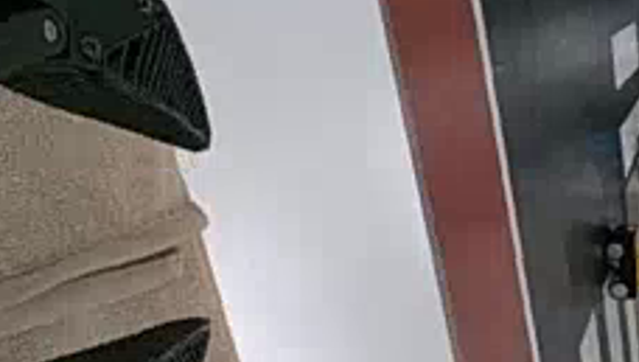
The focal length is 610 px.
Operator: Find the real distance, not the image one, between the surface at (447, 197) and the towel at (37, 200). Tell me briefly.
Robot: Straight-line distance, the surface at (447, 197) to the towel at (37, 200): 257 centimeters.
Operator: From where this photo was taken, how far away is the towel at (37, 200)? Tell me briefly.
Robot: The towel at (37, 200) lies at roughly 28 centimeters from the camera.
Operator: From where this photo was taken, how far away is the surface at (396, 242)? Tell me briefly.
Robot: Seen from the camera, the surface at (396, 242) lies at a depth of 51 centimeters.
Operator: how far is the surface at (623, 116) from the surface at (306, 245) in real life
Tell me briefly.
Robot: Going straight from the surface at (306, 245) to the surface at (623, 116) covers 663 centimeters.
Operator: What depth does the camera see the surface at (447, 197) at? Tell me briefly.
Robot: Relative to the camera, the surface at (447, 197) sits at a depth of 275 centimeters.
